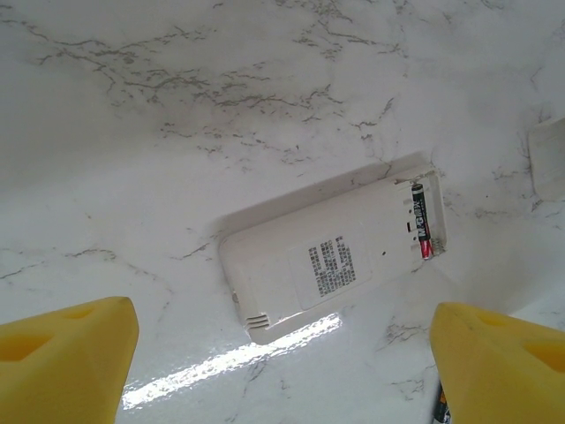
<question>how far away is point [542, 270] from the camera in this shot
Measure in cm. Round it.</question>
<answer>About 26 centimeters</answer>
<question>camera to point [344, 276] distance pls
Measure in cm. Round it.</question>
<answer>About 17 centimeters</answer>
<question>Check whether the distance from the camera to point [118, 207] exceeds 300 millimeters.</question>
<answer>Nope</answer>
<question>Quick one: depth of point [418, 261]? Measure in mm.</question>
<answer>About 189 millimeters</answer>
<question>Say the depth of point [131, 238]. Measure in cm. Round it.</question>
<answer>About 15 centimeters</answer>
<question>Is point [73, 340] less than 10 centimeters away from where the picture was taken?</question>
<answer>Yep</answer>
